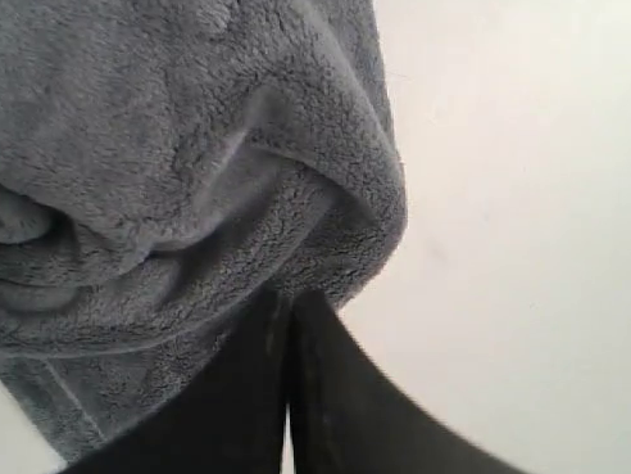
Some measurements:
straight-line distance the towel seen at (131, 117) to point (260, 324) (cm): 9.9
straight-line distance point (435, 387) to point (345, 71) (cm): 18.2
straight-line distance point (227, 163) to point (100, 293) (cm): 8.0
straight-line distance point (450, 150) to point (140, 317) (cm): 15.0
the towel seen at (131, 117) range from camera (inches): 6.9
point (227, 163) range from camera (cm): 20.2
